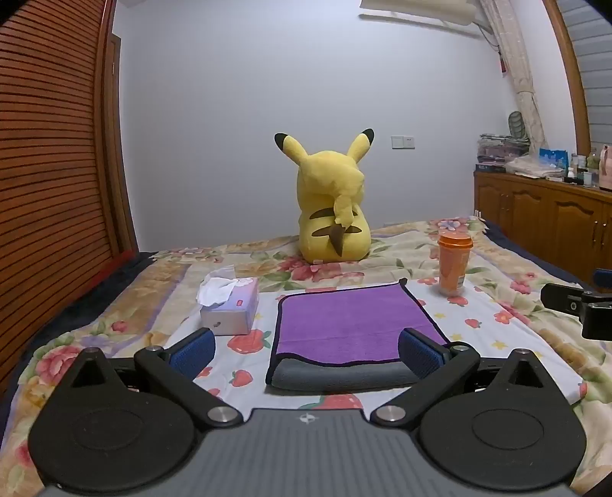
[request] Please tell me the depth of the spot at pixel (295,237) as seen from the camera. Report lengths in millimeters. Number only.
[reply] 1148
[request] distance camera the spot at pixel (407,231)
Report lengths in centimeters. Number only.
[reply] 110.7
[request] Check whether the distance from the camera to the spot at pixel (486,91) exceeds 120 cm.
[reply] Yes.
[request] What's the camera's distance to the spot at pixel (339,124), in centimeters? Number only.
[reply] 169.1
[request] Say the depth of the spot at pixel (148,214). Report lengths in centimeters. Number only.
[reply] 178.2
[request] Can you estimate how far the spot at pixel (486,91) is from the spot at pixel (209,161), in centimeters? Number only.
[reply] 213.8
